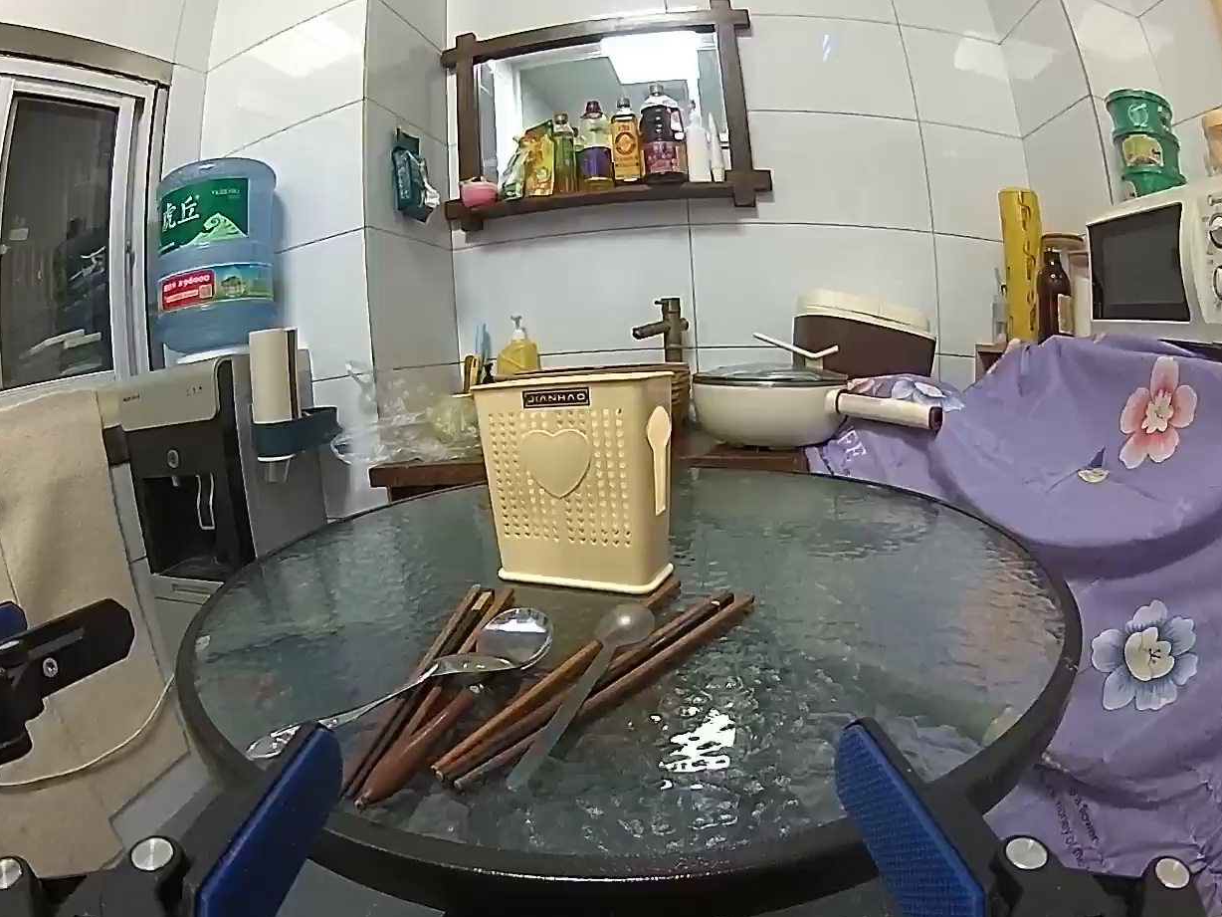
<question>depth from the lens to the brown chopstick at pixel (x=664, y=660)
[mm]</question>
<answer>The camera is 343 mm from the brown chopstick at pixel (x=664, y=660).</answer>
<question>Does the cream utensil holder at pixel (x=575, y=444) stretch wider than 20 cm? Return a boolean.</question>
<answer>False</answer>
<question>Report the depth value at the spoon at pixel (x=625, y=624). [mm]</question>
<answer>Roughly 362 mm from the viewpoint.</answer>
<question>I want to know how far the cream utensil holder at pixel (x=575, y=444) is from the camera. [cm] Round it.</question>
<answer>Its depth is about 43 cm.</answer>
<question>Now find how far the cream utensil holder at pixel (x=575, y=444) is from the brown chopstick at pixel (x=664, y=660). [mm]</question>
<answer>They're about 170 mm apart.</answer>
